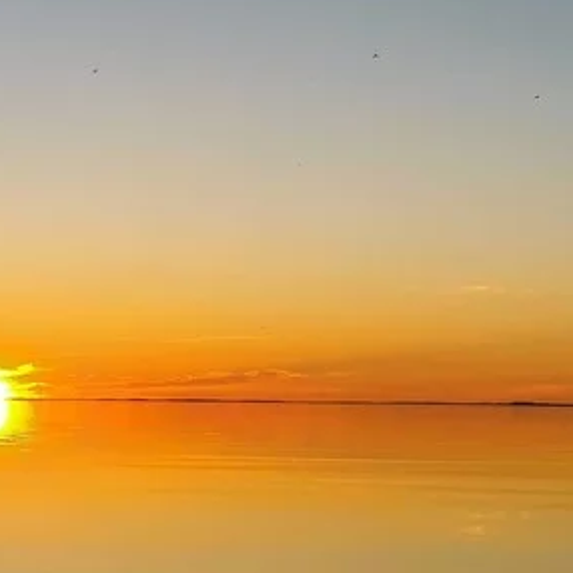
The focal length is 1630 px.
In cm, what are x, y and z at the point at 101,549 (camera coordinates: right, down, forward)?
(-595, 849, 5185)

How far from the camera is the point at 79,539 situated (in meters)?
55.1

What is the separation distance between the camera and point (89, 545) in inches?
2089

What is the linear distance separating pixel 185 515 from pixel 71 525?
5.85m

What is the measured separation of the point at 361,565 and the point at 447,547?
6470 mm

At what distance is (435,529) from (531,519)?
574 centimetres

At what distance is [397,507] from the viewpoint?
69520 mm

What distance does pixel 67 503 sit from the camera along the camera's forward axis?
70.2 metres

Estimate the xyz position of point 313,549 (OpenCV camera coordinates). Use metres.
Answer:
(0.87, 8.49, 52.32)

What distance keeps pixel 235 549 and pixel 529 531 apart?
41.0ft

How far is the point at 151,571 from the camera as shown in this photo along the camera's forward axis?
46473 millimetres

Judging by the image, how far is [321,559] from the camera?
163 ft

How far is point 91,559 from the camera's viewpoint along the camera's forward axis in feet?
161

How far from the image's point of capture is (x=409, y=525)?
200ft

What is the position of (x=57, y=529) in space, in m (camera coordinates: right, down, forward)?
(-8.33, 8.86, 58.52)

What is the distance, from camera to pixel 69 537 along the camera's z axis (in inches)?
2194

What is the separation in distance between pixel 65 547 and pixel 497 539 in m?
15.0
